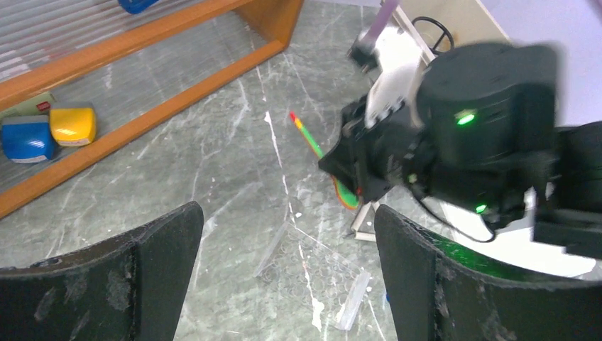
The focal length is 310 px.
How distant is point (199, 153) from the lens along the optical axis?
0.434 m

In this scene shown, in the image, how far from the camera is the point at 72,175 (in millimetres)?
374

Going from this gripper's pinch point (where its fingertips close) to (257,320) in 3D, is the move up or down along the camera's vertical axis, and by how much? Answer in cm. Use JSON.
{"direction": "down", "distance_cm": 16.2}

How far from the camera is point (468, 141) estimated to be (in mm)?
177

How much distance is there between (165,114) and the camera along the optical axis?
1.378 ft

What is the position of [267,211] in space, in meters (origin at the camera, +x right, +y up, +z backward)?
(-0.046, -0.054, -0.428)

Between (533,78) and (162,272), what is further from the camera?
(533,78)

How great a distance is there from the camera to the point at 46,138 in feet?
1.137

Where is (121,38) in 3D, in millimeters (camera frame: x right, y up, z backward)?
(-171, 128, -291)

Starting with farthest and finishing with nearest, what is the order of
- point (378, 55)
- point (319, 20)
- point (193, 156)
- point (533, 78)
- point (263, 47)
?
point (319, 20)
point (263, 47)
point (193, 156)
point (378, 55)
point (533, 78)

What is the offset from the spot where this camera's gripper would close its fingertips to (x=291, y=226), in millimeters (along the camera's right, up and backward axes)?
(-6, -58, -280)

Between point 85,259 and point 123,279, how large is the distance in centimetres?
1.1

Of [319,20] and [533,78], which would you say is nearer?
[533,78]

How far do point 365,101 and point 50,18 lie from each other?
0.306 metres

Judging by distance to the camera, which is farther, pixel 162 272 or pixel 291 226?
pixel 291 226

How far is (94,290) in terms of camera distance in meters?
0.071

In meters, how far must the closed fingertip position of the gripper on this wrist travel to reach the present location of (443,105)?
0.104

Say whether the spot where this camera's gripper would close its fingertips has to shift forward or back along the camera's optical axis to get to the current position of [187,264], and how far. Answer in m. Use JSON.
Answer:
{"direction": "back", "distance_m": 0.022}

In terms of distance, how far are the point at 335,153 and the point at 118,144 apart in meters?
0.275

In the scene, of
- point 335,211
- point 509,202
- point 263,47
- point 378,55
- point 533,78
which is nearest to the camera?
point 533,78

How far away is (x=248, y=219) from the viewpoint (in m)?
0.415

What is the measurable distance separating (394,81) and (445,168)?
0.266ft

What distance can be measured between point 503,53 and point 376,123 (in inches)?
4.33

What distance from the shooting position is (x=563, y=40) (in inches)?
25.87

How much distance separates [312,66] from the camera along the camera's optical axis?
1.849ft

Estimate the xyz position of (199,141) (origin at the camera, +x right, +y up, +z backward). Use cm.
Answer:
(-14.5, 4.5, -44.1)

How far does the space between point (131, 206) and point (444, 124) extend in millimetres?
364
